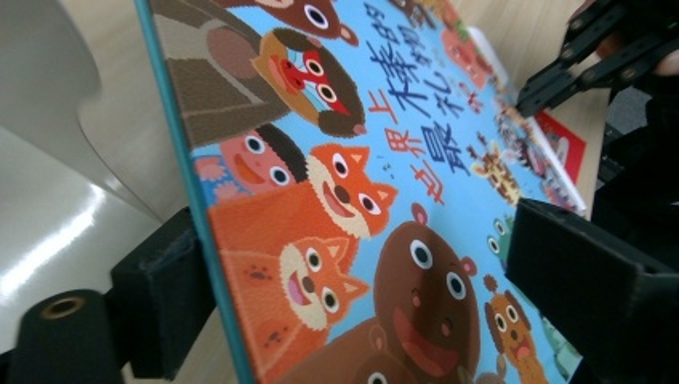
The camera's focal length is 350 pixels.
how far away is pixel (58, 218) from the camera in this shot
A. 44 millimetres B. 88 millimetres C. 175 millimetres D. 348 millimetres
C
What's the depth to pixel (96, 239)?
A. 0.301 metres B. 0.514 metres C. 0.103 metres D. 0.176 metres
D
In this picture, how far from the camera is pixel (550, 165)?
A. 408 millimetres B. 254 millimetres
B
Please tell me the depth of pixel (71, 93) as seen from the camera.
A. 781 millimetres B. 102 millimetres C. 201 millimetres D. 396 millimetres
C
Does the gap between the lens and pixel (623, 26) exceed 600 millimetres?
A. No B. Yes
A
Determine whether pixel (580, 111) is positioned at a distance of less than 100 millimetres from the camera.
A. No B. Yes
A
